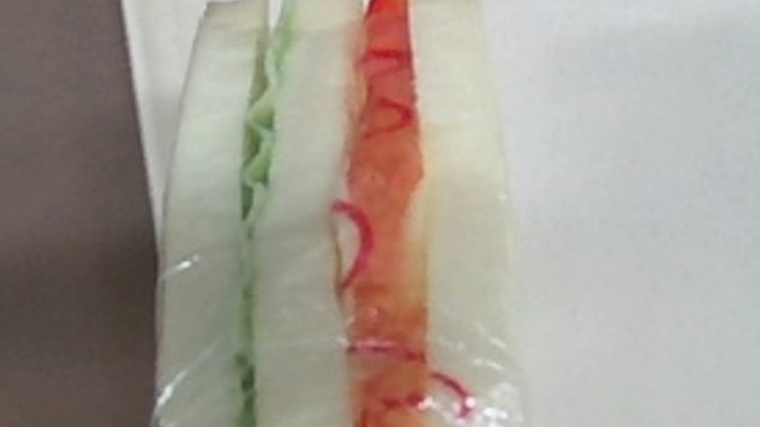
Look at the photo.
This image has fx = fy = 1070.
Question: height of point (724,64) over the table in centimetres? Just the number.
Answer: 0.0

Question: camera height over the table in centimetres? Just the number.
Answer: 29.1

